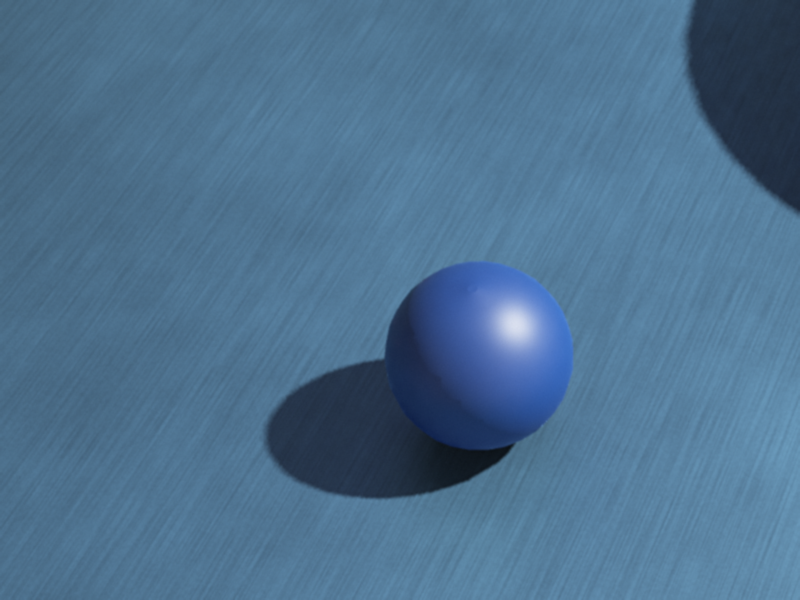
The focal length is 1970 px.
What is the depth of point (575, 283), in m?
0.458
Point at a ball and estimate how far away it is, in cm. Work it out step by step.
Position in the image: (479, 355)
Edges: (384, 355), (572, 355)
Apparent size = 572 - 384 = 188 px
Actual size: about 3.9 cm
Distance = focal length * actual size / apparent size = 1970 * 3.9 / 188 = 40.9 cm
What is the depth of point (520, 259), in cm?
46.5
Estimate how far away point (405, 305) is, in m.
0.410
